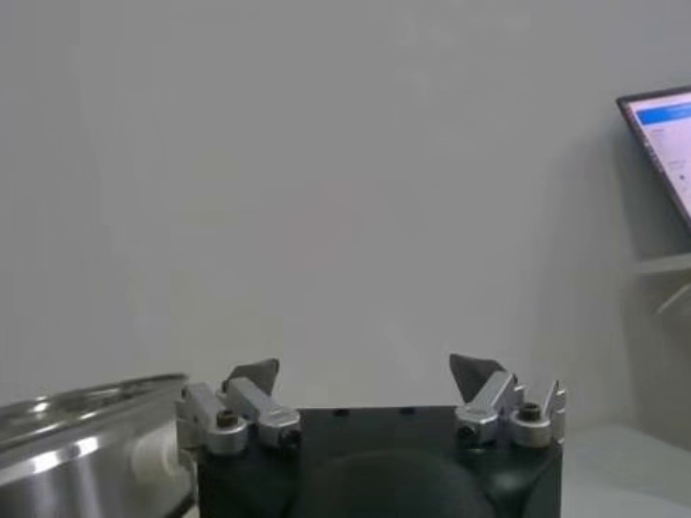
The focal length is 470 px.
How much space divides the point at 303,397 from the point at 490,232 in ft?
1.209

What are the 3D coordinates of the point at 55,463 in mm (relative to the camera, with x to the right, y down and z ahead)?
(-135, 95, 214)

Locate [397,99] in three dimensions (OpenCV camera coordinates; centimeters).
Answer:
(8.0, -24.4, 71.2)

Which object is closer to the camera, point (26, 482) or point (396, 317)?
point (26, 482)

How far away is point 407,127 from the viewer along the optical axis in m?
0.708

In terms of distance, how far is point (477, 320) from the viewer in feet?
2.238

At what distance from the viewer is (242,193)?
27.15 inches

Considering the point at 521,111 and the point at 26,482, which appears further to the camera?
the point at 521,111

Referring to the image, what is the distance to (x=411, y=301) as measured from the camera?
0.680 meters

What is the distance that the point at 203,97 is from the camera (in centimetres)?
69.6

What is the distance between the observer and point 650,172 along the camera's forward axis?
0.725 m

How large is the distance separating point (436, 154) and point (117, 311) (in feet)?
1.724

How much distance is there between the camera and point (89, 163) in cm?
68.5

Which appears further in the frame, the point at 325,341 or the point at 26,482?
the point at 325,341

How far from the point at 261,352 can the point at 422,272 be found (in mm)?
264

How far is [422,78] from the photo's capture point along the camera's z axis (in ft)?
2.353

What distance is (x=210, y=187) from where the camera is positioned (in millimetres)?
689

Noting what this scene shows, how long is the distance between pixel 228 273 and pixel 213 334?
0.296 feet

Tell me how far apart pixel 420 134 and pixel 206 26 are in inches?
14.24

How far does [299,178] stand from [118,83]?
0.992 feet

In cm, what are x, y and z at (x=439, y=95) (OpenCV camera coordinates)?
(14.6, -25.3, 71.6)
